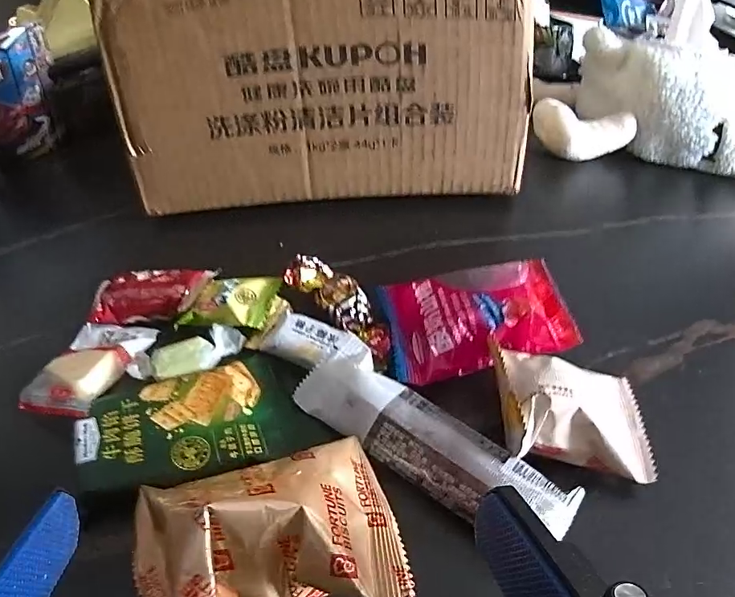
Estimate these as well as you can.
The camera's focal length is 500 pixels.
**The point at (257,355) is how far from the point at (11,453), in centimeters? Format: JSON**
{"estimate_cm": 11.6}

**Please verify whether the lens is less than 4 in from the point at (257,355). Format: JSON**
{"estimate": false}

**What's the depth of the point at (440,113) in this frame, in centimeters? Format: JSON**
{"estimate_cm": 25.7}

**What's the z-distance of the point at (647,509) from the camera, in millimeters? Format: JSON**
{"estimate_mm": 148}

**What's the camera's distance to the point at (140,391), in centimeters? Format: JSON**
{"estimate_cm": 17.5}

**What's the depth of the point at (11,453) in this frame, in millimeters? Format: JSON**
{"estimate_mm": 160}

